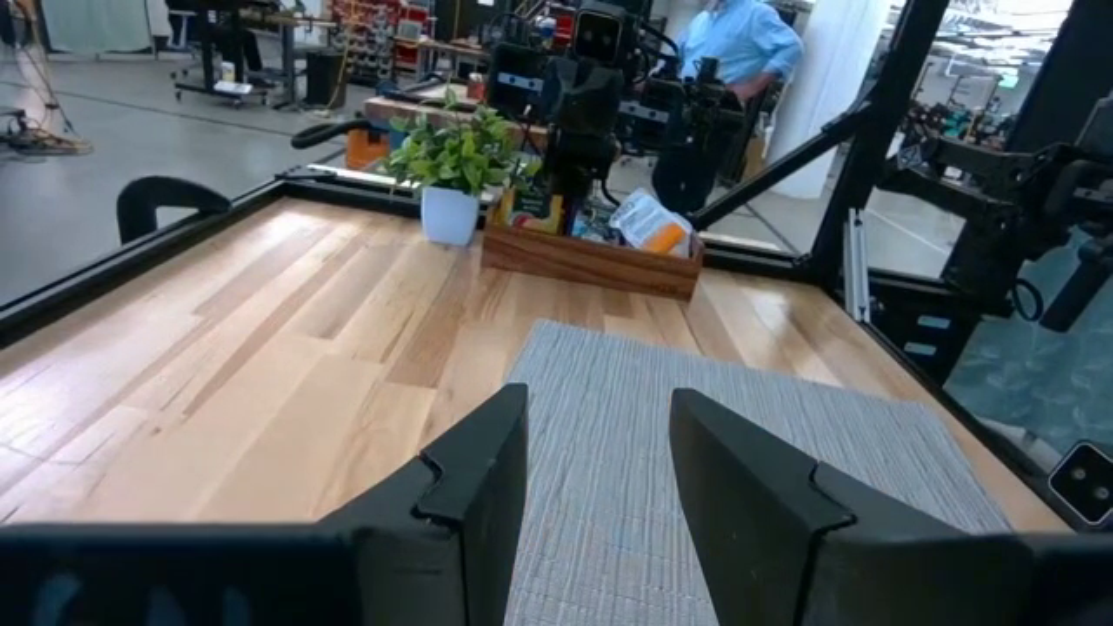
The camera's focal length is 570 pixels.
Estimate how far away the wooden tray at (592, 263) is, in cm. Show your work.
Real size ≈ 24.0 cm
Edges: (483, 255), (698, 270)
Size in pixels = √((698 − 483)² + (270 − 255)²) = 216 px
Depth = focal length × real size ÷ size in pixels = 570 × 24.0 ÷ 216 = 63.3 cm
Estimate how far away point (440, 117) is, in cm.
63.7
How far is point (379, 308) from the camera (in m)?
0.501
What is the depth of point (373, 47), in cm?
450.1
